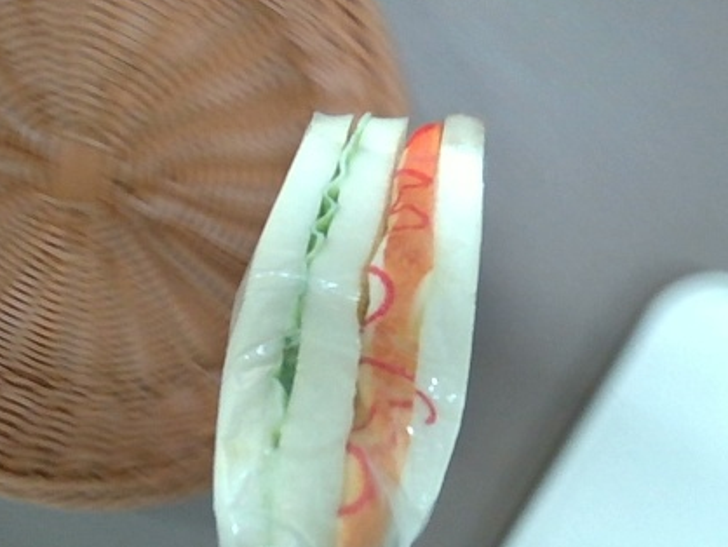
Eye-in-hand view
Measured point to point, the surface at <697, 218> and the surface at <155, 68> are 255 millimeters apart.
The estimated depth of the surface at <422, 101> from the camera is 311 millimeters.
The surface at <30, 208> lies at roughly 321 millimeters from the camera.
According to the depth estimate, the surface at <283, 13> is 290 millimeters from the camera.
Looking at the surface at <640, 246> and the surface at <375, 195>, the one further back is the surface at <640, 246>.
